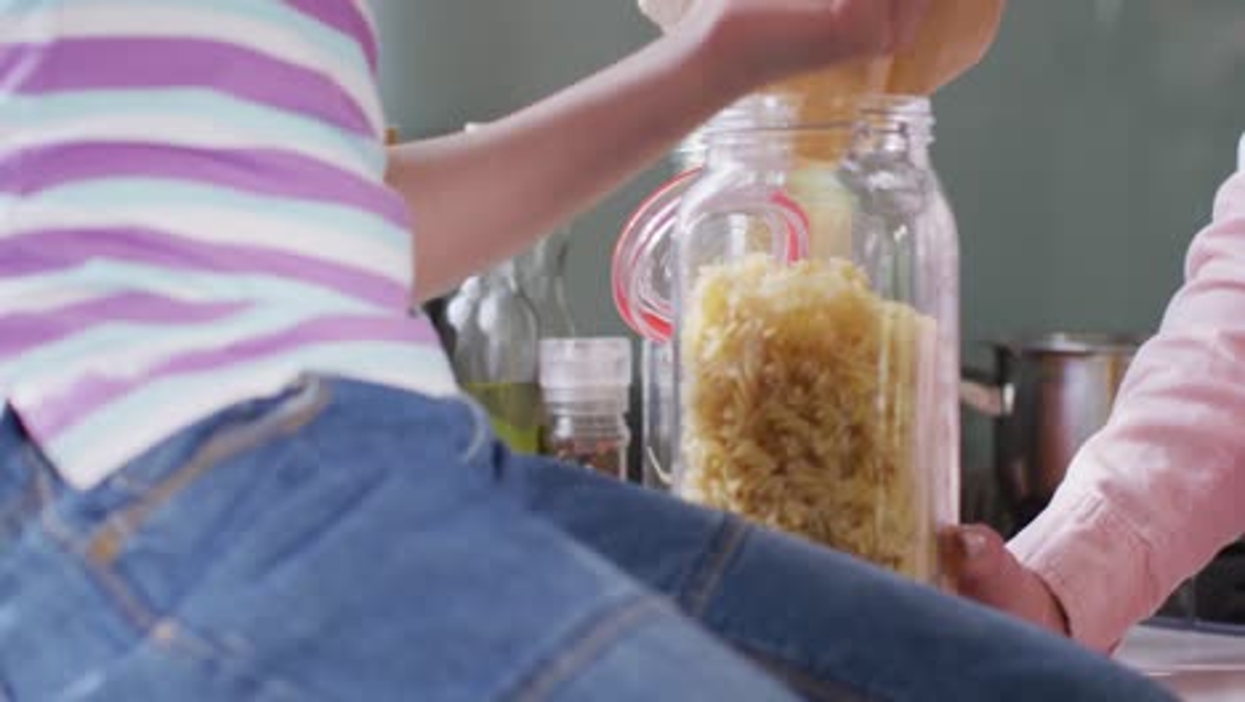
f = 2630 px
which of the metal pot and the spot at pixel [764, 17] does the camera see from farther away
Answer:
It's the metal pot.
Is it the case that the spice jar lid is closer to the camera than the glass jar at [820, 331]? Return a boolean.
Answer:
false
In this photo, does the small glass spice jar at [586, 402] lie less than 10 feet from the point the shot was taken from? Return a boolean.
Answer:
true
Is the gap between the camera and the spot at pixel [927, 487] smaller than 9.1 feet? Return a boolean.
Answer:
true
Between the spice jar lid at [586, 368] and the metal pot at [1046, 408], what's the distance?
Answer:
~1.1 feet
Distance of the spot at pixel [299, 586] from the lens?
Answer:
It's roughly 3.2 feet from the lens.
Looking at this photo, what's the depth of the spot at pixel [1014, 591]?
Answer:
That's 4.5 feet.
